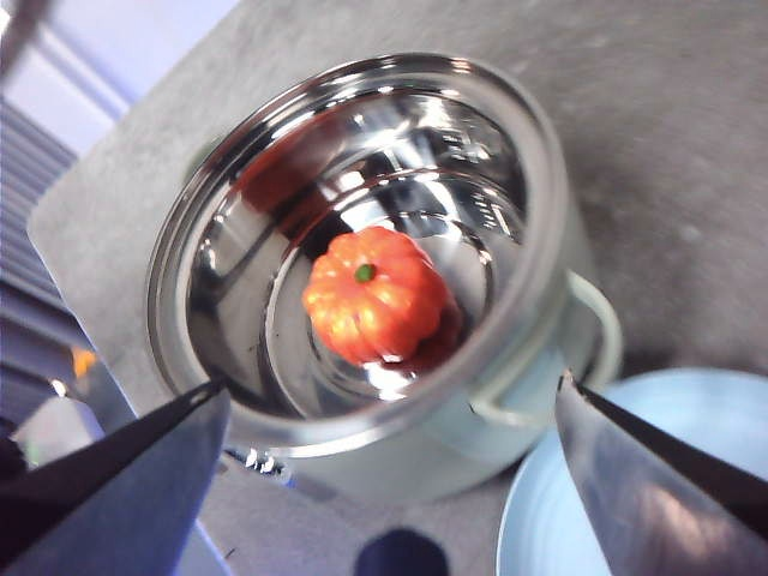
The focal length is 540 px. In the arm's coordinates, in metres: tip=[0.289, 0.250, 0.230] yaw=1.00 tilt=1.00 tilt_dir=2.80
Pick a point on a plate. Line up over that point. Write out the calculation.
Plate: pixel (553, 519)
Going straight down, the gripper lands at: (516, 531)
Offset right in the picture ~ 0.019 m
Offset up in the picture ~ 0.007 m
Picture right, in the arm's axes = (cos(yaw), sin(yaw)) = (cos(1.00), sin(1.00)) = (0.540, 0.841)
Picture up, in the arm's axes = (-sin(yaw), cos(yaw)) = (-0.841, 0.540)
Move = offset right * picture right + offset up * picture up = 0.019 * (0.540, 0.841) + 0.007 * (-0.841, 0.540) = (0.004, 0.020) m
New position = tip + move = (0.289, 0.250) + (0.004, 0.020) = (0.293, 0.270) m
Length of the move = sqrt(0.004**2 + 0.020**2) = 0.02040 m
Already lined up (within 0.02 m)? 0.02040 >= 0.02, so no
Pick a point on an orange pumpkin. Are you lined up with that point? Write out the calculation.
Orange pumpkin: pixel (372, 294)
Going straight down, the gripper lands at: (516, 531)
Offset right in the picture ~ -0.050 m
Offset up in the picture ~ 0.105 m
Picture right, in the arm's axes = (cos(yaw), sin(yaw)) = (cos(1.00), sin(1.00)) = (0.540, 0.841)
Picture up, in the arm's axes = (-sin(yaw), cos(yaw)) = (-0.841, 0.540)
Move = offset right * picture right + offset up * picture up = -0.050 * (0.540, 0.841) + 0.105 * (-0.841, 0.540) = (-0.115, 0.015) m
New position = tip + move = (0.289, 0.250) + (-0.115, 0.015) = (0.174, 0.265) m
Length of the move = sqrt((-0.115)**2 + 0.015**2) = 0.116 m
Lined up (within 0.02 m)? 0.116 >= 0.02, so no
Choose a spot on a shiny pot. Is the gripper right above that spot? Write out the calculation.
Shiny pot: pixel (276, 184)
Going straight down, the gripper lands at: (516, 531)
Offset right in the picture ~ -0.121 m
Offset up in the picture ~ 0.207 m
Picture right, in the arm's axes = (cos(yaw), sin(yaw)) = (cos(1.00), sin(1.00)) = (0.540, 0.841)
Picture up, in the arm's axes = (-sin(yaw), cos(yaw)) = (-0.841, 0.540)
Move = offset right * picture right + offset up * picture up = -0.121 * (0.540, 0.841) + 0.207 * (-0.841, 0.540) = (-0.239, 0.010) m
New position = tip + move = (0.289, 0.250) + (-0.239, 0.010) = (0.050, 0.260) m
Length of the move = sqrt((-0.239)**2 + 0.010**2) = 0.239 m
Lined up (within 0.02 m)? 0.239 >= 0.02, so no
